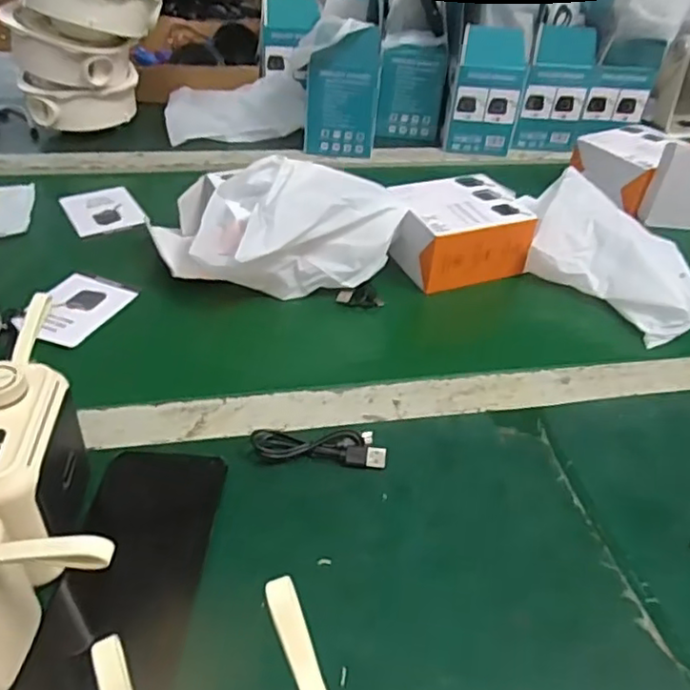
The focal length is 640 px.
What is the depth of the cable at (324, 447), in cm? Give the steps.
Endpoints: (250, 443), (387, 452)
Real span ≈ 9.2 cm
Span in the image = √((387 - 250)² + (452 - 443)²) = 137 px
Distance from the camera = focal length · real span / span in the image = 640 · 9.2 / 137 = 43.0 cm
